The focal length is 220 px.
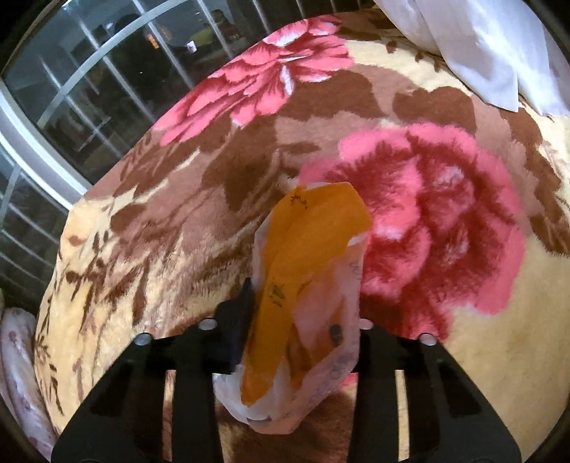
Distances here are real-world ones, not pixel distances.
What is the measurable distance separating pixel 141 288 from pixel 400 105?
288mm

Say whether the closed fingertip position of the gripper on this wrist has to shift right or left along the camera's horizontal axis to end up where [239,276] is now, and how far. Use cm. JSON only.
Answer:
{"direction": "left", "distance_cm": 2.9}

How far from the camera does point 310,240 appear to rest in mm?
79

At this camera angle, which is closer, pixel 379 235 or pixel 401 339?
pixel 401 339

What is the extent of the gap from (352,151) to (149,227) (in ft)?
0.645

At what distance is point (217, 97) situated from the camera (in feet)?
0.866

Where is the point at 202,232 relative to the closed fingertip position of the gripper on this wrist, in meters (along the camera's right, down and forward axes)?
(-0.065, -0.034, 0.031)

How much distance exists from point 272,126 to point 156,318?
0.646 ft

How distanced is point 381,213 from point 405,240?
22 millimetres

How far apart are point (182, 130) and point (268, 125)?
0.141 m

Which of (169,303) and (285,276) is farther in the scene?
(169,303)

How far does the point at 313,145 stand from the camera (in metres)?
0.167

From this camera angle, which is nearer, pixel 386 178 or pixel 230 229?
pixel 386 178

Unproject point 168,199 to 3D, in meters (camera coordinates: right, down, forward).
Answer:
(-0.118, -0.032, 0.195)

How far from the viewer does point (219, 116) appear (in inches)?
9.19

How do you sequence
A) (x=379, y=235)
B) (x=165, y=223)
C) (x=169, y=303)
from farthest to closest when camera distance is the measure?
1. (x=165, y=223)
2. (x=169, y=303)
3. (x=379, y=235)

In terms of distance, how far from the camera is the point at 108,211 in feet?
0.772

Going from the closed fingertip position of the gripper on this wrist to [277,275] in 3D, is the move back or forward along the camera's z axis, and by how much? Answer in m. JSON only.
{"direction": "back", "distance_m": 0.056}

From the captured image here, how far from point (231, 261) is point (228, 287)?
0.056 ft

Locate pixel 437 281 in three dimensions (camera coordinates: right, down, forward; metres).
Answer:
(0.082, 0.027, 0.096)

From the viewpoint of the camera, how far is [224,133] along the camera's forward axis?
0.214 m

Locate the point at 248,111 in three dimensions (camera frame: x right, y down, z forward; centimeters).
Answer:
(-4.3, -13.5, 21.8)

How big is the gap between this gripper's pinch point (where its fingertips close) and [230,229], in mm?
59

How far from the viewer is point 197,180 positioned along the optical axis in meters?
0.193

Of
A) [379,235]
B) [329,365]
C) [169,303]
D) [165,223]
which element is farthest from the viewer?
[165,223]

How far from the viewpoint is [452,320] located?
84mm

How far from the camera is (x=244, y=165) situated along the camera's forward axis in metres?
0.181
